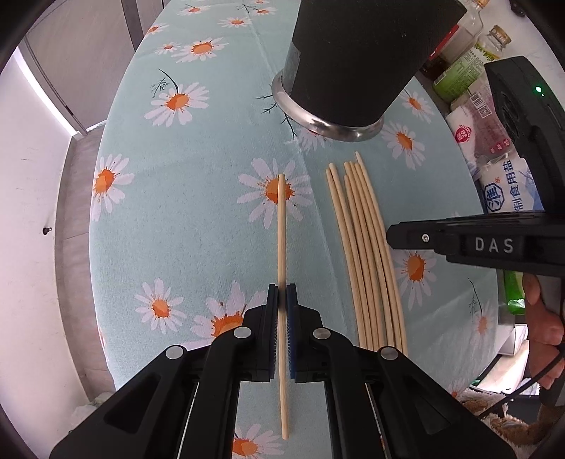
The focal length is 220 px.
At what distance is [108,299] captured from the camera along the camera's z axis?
11.8 cm

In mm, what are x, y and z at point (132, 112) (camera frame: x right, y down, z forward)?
(-147, -120, 148)

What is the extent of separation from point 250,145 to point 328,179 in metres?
0.066

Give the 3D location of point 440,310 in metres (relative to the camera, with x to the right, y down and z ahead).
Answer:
(0.150, 0.071, 0.161)

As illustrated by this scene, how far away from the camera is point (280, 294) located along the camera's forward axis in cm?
12.1

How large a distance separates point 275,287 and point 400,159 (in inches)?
6.77

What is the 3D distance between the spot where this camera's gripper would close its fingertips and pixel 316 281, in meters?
0.028

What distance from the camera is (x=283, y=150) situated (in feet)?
0.535

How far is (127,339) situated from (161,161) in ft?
0.450

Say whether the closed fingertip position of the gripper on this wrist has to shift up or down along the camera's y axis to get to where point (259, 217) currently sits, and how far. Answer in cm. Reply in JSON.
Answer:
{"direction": "up", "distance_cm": 4.8}

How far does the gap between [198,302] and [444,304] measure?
0.706 ft

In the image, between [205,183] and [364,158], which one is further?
[364,158]

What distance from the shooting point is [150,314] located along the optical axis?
0.122 m

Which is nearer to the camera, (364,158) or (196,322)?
(196,322)

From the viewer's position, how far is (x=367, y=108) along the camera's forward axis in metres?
0.147

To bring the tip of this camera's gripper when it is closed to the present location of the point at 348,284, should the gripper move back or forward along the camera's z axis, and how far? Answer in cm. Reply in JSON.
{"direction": "forward", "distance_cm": 2.0}

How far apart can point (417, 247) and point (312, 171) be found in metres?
0.097

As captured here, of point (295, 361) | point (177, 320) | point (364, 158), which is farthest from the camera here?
point (364, 158)

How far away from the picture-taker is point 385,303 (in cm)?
15.0

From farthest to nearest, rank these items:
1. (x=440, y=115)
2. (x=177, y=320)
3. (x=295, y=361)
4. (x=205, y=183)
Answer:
(x=440, y=115)
(x=205, y=183)
(x=177, y=320)
(x=295, y=361)

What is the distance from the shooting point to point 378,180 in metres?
0.174

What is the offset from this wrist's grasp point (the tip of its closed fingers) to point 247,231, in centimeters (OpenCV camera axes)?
(-2.4, -3.8, 1.5)

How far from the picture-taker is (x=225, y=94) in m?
0.167

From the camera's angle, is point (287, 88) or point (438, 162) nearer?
point (287, 88)

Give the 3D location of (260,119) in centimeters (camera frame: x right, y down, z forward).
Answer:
(-2.0, -9.9, 16.6)

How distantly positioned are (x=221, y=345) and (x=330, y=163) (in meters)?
0.152

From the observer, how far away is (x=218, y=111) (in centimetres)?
16.1
